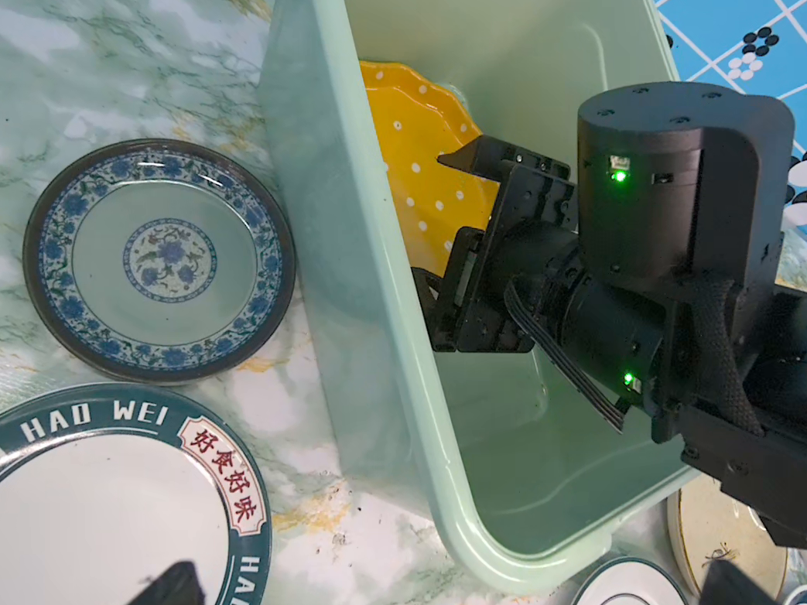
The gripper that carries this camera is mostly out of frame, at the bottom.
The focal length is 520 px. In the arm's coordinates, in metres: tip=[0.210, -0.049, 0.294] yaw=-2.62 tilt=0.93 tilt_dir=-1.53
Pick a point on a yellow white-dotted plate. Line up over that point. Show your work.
Yellow white-dotted plate: pixel (424, 124)
Spot straight below the gripper: (200, 513)
Gap right in the picture ≈ 0.141 m
Gap up in the picture ≈ 0.300 m
Picture right, in the arm's axes = (cos(yaw), sin(yaw)) = (cos(-2.62), sin(-2.62)) = (-0.867, -0.498)
Picture up, in the arm's axes = (-sin(yaw), cos(yaw)) = (0.498, -0.867)
Move = gap right × picture right + gap up × picture up = 0.141 × (-0.867, -0.498) + 0.300 × (0.498, -0.867) = (0.027, -0.330) m
Target = tip + move = (0.210, -0.049) + (0.027, -0.330) = (0.237, -0.379) m
Length of the move = √(0.027² + (-0.330)²) = 0.331 m
Lined up to begin with (within 0.02 m)? 0.331 ≥ 0.02, so no
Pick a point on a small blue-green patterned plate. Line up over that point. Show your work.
Small blue-green patterned plate: pixel (155, 237)
Spot straight below the gripper: (200, 513)
Gap right in the picture ≈ -0.049 m
Gap up in the picture ≈ 0.162 m
Picture right, in the arm's axes = (cos(yaw), sin(yaw)) = (cos(-2.62), sin(-2.62)) = (-0.867, -0.498)
Picture up, in the arm's axes = (-sin(yaw), cos(yaw)) = (0.498, -0.867)
Move = gap right × picture right + gap up × picture up = -0.049 × (-0.867, -0.498) + 0.162 × (0.498, -0.867) = (0.123, -0.116) m
Target = tip + move = (0.210, -0.049) + (0.123, -0.116) = (0.333, -0.165) m
Length of the move = √(0.123² + (-0.116)²) = 0.169 m
Lined up to begin with (within 0.02 m)? 0.169 ≥ 0.02, so no
